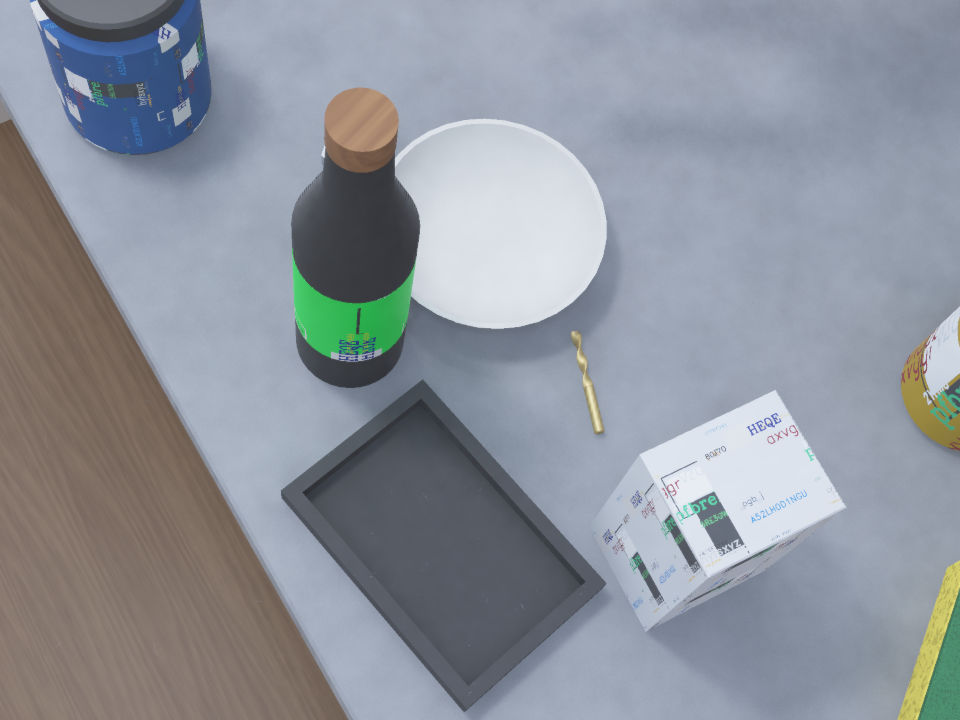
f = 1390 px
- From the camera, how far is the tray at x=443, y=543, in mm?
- Its depth is about 735 mm.
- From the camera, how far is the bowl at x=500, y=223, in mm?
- Its depth is about 807 mm.
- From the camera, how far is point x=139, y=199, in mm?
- Its depth is about 793 mm.
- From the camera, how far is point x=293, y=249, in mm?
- Its depth is about 654 mm.
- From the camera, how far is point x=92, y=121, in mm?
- Its depth is about 769 mm.
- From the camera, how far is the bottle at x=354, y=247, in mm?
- Its depth is about 620 mm.
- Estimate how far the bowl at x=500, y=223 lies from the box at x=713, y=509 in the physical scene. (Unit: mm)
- Around 252 mm.
